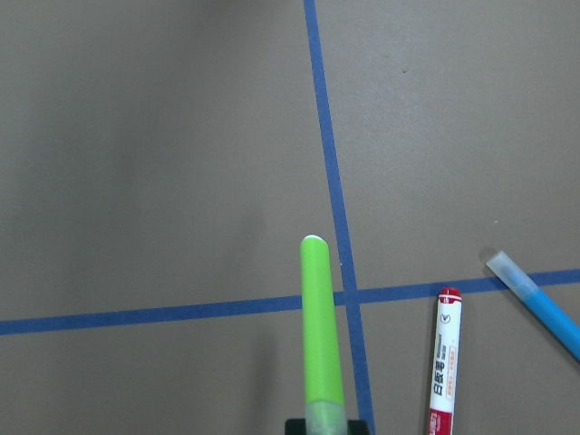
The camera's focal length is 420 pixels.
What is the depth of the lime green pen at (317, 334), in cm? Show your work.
Actual span ≈ 1.2 cm
Edge pixels: (304, 335), (336, 334)
Span in pixels = √((336 - 304)² + (335 - 334)²) = 32 px
Depth = focal length · actual span / span in pixels = 420 · 1.2 / 32 = 15.8 cm
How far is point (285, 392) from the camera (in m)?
0.273
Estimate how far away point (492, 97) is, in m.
0.344
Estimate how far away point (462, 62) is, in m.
0.353
